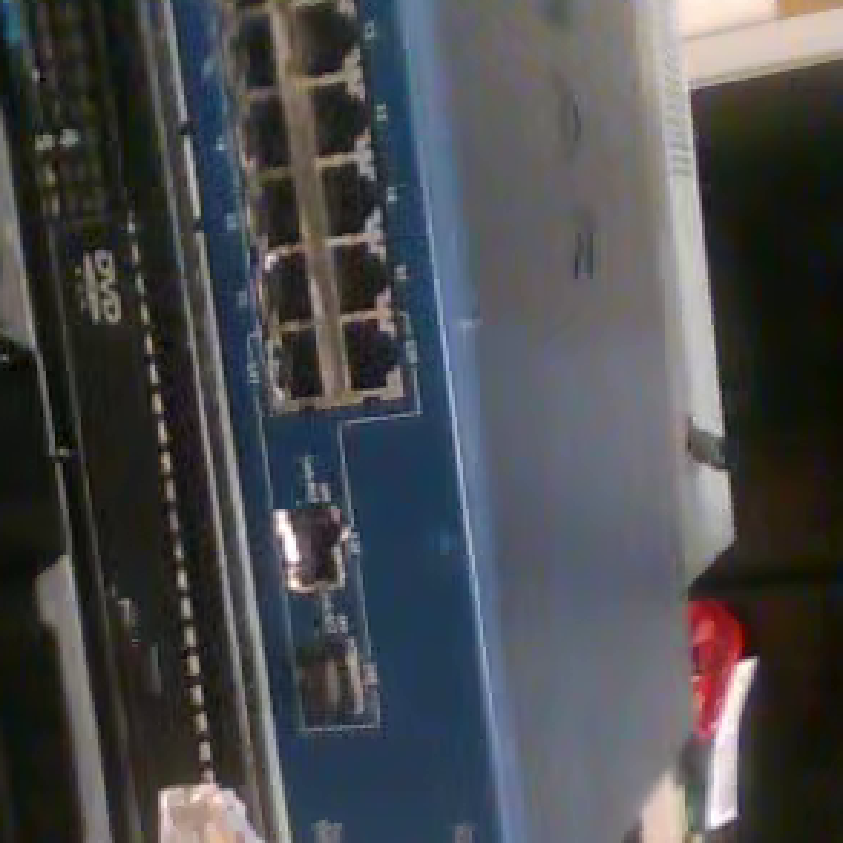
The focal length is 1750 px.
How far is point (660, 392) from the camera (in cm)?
50.3
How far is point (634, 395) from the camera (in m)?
0.467
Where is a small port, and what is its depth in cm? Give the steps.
Location: (312, 530)
Opposite edges: (312, 504), (312, 591)
Span in pixels = 591 - 504 = 87 px
True span ≈ 1.6 cm
Depth = focal length · true span / span in pixels = 1750 · 1.6 / 87 = 32.2 cm
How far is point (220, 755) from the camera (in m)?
0.336
